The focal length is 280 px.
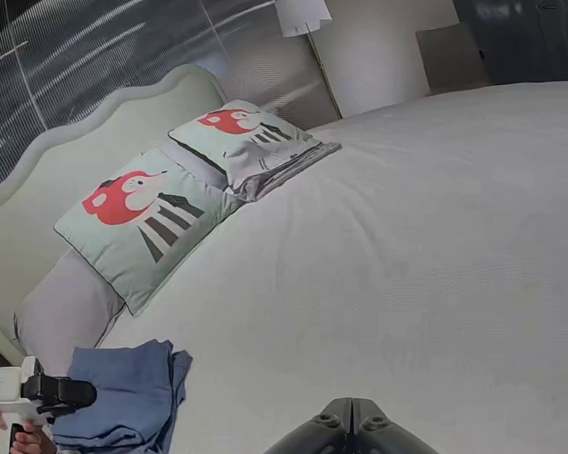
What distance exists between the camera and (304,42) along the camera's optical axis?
2.47 m

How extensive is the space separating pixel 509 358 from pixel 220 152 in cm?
97.5

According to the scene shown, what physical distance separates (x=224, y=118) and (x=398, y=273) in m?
0.98

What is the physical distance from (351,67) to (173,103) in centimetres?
183.4

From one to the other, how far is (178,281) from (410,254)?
0.49 meters

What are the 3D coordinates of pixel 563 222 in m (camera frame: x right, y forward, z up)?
(0.295, 0.204, 0.021)

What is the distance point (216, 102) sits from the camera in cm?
149.7

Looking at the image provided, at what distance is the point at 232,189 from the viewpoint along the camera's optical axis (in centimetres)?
84.7

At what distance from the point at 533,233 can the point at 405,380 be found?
211 millimetres

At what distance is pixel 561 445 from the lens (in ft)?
0.24

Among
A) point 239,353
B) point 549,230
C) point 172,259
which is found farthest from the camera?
point 172,259

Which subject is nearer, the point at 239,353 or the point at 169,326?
the point at 239,353

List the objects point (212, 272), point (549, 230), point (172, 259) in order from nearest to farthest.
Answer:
point (549, 230)
point (212, 272)
point (172, 259)

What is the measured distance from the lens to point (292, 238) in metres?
0.48

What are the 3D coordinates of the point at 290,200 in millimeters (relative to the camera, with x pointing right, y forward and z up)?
(12, 642, 59)

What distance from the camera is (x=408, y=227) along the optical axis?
0.34 metres

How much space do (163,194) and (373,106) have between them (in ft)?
7.80

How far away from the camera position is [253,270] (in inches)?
18.10

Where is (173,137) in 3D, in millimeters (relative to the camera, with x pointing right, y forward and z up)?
(-425, 1025, 341)

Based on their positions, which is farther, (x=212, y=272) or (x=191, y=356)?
(x=212, y=272)

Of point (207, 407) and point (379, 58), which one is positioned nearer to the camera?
point (207, 407)

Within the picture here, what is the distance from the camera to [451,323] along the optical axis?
0.652ft

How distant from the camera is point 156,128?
1.20 meters
